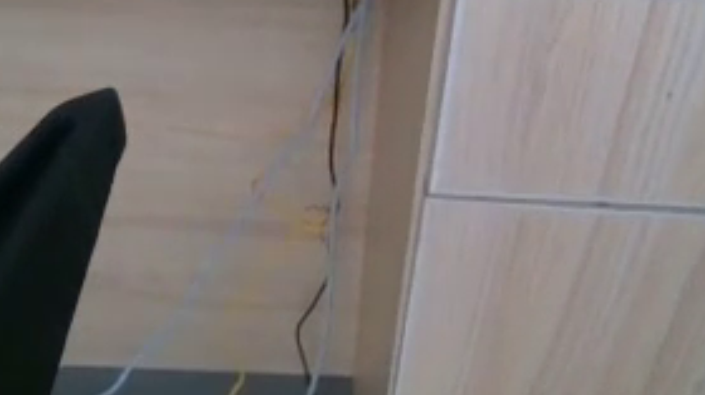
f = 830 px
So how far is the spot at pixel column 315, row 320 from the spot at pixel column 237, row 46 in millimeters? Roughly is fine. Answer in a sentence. They're about 456 millimetres apart.
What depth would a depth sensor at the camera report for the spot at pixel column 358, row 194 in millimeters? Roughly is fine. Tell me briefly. Looks like 1025 millimetres.
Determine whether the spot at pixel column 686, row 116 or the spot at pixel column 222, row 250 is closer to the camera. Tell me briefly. the spot at pixel column 686, row 116
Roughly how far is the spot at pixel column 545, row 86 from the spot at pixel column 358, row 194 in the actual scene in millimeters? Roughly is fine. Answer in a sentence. It's about 616 millimetres.
